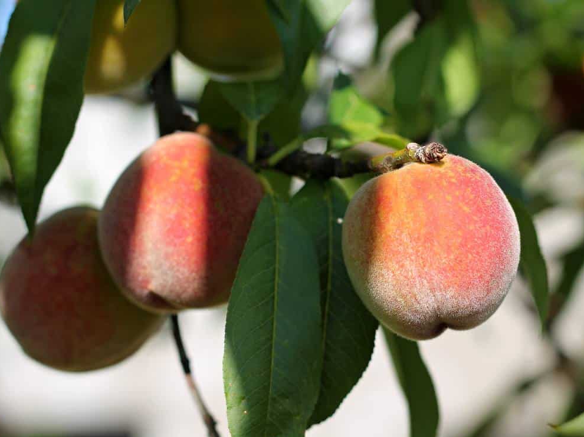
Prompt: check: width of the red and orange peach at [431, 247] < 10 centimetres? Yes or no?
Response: yes

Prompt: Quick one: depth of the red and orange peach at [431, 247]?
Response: about 44 centimetres

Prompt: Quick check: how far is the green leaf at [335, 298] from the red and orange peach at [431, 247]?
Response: about 5 centimetres

